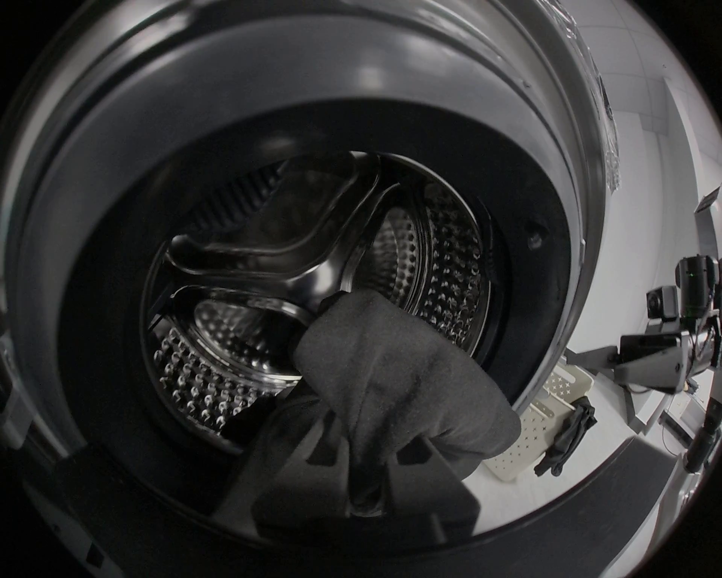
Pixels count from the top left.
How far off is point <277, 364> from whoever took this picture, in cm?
The depth is 37.6 cm.
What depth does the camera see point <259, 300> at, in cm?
It's 30.0 cm away.
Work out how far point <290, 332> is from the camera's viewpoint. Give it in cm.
Close to 35.5 cm.
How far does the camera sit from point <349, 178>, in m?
Maybe 0.303 m.
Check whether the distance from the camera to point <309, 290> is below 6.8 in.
no
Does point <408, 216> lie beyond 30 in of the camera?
no
